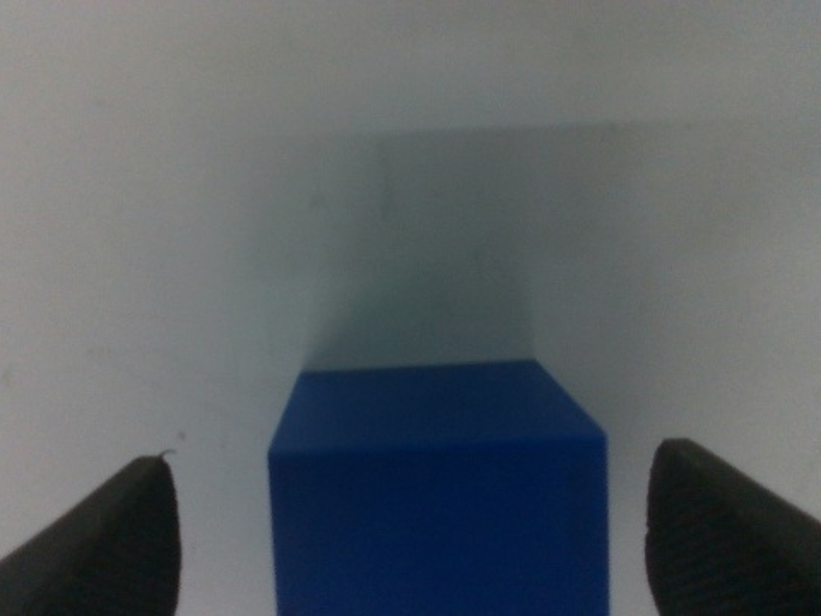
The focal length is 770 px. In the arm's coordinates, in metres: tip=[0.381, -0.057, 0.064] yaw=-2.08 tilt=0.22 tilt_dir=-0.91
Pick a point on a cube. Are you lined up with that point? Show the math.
Cube: at (437, 488)
Where the gripper would land: (412, 510)
Gap right in the picture ≈ 0.003 m
Gap up in the picture ≈ 0.004 m
Picture right, in the arm's axes = (cos(yaw), sin(yaw)) = (cos(-2.08), sin(-2.08)) = (-0.487, -0.873)
Picture up, in the arm's axes = (-sin(yaw), cos(yaw)) = (0.873, -0.487)
Move = gap right * picture right + gap up * picture up = 0.003 * (-0.487, -0.873) + 0.004 * (0.873, -0.487) = (0.002, -0.005) m
Target = tip + move = (0.381, -0.057) + (0.002, -0.005) = (0.383, -0.062) m
Distance to move = sqrt(0.002^2 + (-0.005)^2) = 0.005 m
Lined up (within 0.02 m)? 0.005 < 0.02, so yes
